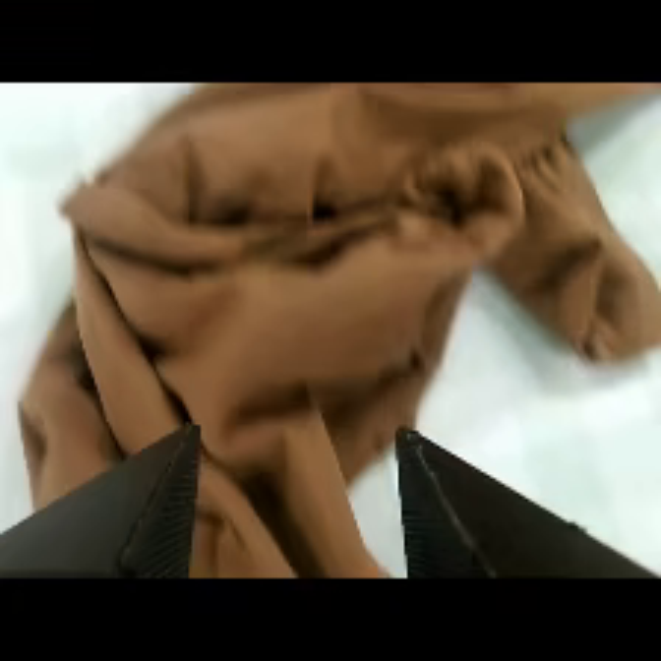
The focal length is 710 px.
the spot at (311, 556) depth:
11 inches
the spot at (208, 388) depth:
12 inches
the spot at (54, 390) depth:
13 inches
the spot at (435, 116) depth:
13 inches
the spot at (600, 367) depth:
15 inches
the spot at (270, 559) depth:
11 inches
